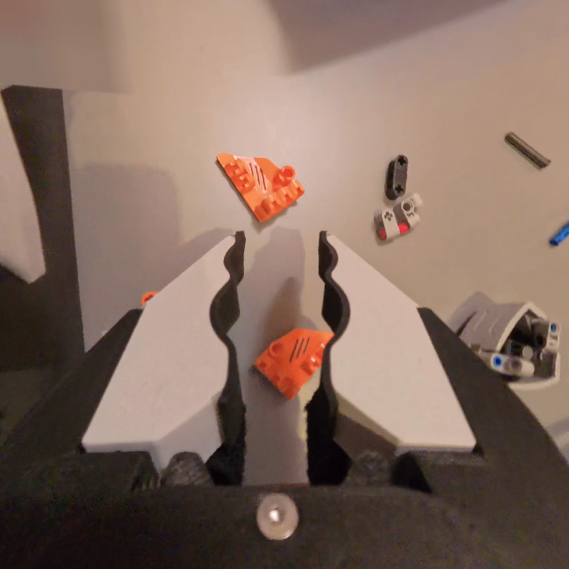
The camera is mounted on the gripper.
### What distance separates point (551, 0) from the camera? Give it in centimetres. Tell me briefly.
It's 23.3 cm away.

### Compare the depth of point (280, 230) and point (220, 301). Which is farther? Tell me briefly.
I think point (280, 230).

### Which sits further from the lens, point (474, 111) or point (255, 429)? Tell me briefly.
Looks like point (474, 111).

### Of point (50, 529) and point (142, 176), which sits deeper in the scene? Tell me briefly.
Point (142, 176) is farther.

